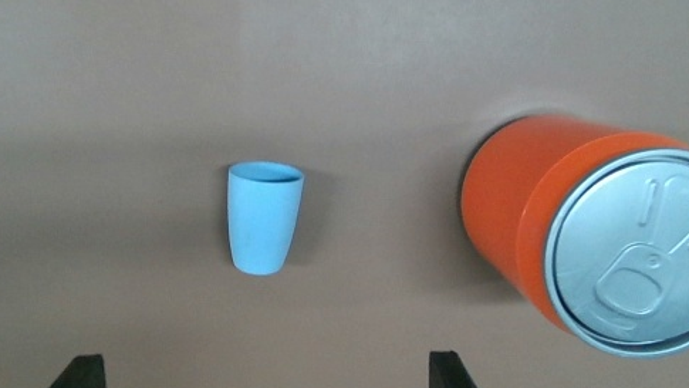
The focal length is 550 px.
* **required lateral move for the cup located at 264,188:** left
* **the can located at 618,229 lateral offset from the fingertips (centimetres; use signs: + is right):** 24.7
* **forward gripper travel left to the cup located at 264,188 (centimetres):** 38.2
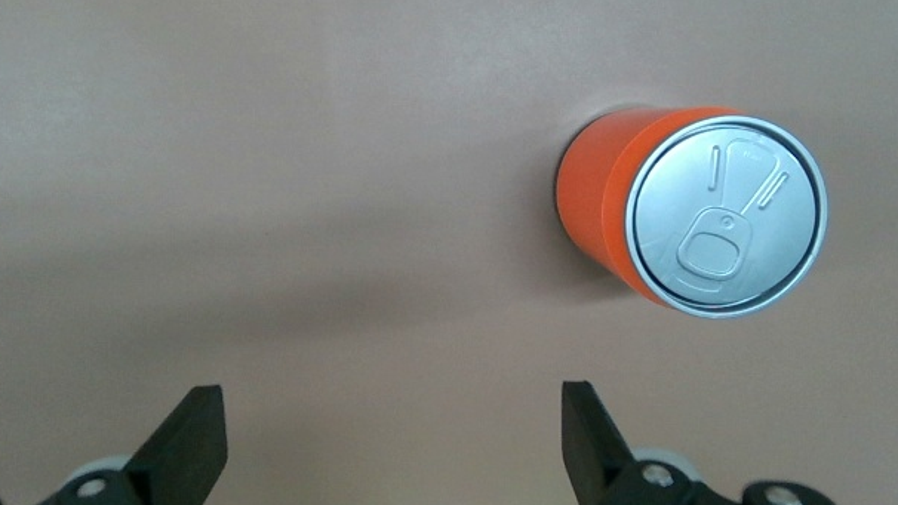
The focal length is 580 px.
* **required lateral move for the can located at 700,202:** right
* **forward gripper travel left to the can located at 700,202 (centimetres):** 29.0
